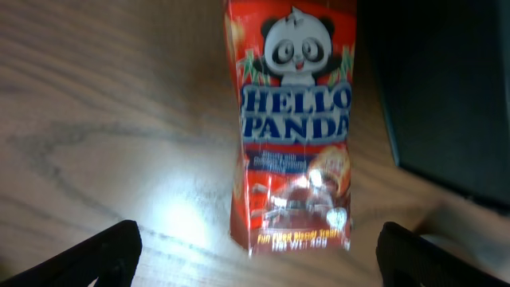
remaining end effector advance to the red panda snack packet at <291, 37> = 0.05 m
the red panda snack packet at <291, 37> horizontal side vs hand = Right
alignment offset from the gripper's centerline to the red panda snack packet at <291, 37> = Right 0.02 m, then up 0.06 m
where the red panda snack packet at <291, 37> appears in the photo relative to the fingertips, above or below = Above
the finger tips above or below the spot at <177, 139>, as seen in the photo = Below
